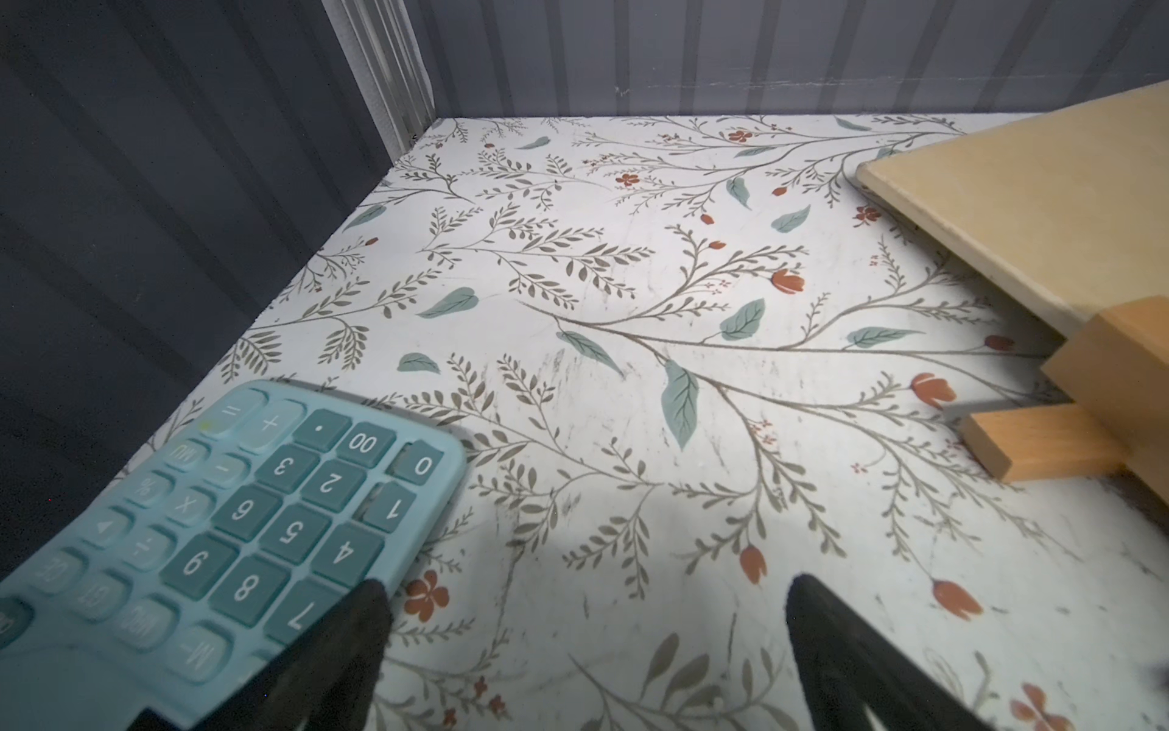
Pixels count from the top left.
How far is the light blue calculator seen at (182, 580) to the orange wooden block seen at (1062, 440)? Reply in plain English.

Roughly 28.6 cm in a straight line.

